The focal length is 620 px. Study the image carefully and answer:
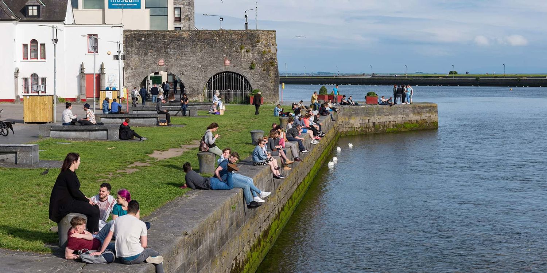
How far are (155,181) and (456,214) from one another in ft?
33.2

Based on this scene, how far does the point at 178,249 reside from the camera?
357 inches

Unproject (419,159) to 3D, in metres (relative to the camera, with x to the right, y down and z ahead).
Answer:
(7.61, 1.21, 32.25)

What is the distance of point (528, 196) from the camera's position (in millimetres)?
22453

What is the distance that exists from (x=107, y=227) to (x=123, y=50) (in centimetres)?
3862

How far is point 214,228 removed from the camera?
10883 mm

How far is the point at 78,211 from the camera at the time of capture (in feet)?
30.4

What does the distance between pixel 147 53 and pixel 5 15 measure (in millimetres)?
10073

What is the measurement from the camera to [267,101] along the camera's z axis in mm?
47000

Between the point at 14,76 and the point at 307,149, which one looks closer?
the point at 307,149

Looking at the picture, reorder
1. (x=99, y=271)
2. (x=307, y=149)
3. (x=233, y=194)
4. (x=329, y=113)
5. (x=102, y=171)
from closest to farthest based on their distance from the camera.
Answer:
(x=99, y=271), (x=233, y=194), (x=102, y=171), (x=307, y=149), (x=329, y=113)

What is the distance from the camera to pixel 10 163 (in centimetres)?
1623

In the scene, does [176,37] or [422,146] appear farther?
[176,37]

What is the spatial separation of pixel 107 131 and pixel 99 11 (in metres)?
36.9

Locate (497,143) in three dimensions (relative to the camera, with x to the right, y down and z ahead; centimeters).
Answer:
(1388, 44, 3834)

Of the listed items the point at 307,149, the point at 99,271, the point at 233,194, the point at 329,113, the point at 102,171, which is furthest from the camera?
the point at 329,113

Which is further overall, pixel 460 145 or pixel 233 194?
pixel 460 145

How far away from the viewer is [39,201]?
12117mm

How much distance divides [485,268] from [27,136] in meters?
16.6

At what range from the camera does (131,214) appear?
880cm

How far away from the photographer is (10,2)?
45.6m

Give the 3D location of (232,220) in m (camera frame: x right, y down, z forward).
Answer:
(-0.81, 1.64, 12.09)

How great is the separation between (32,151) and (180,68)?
100ft
